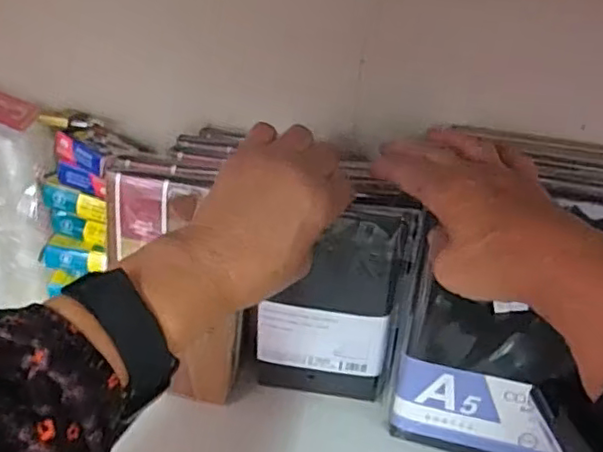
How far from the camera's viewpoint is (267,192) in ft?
1.133

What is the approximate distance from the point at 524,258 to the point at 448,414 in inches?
7.89

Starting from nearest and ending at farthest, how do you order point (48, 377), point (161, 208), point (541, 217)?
point (48, 377) < point (541, 217) < point (161, 208)

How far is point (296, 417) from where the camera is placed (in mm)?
494

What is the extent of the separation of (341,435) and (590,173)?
0.866ft

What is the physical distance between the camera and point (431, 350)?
47.1cm

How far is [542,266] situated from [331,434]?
0.252 meters

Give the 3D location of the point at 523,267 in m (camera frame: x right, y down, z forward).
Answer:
(0.106, 0.020, 0.297)

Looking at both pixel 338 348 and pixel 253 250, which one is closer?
pixel 253 250

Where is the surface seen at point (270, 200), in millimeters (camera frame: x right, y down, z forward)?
(-17, -14, 343)

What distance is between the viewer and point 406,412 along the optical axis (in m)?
0.467

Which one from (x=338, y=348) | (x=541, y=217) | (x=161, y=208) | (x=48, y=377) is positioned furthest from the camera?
(x=338, y=348)

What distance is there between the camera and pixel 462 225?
1.082 feet

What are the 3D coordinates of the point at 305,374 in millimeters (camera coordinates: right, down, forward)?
(3, 120, 503)

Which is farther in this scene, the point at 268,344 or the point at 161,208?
the point at 268,344

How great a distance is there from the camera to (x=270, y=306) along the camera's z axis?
0.477 metres

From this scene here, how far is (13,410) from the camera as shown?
24.0cm

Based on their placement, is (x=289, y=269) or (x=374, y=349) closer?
(x=289, y=269)

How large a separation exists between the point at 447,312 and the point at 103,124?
31.8 centimetres

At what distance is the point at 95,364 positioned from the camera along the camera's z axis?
10.63 inches

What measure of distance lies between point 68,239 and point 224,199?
23.4 centimetres

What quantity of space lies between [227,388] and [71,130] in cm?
24.7

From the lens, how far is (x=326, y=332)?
18.93 inches
